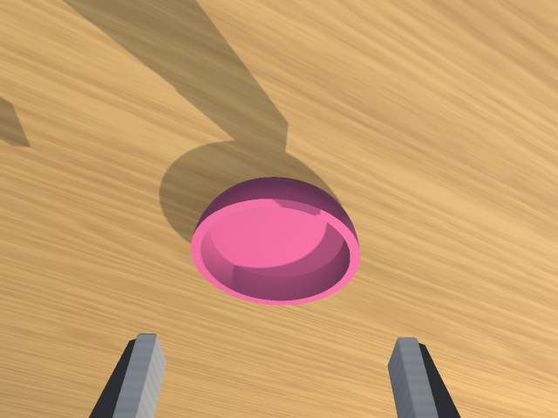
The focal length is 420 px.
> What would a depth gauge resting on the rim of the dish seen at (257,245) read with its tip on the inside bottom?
10 mm
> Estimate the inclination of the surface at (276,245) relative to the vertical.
90°
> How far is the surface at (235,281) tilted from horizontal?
85°
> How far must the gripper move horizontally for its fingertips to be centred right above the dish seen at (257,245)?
4 mm
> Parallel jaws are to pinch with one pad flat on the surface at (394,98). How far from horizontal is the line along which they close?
90°
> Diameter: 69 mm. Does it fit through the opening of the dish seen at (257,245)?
no
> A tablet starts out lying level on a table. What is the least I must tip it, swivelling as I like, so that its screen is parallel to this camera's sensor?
45°
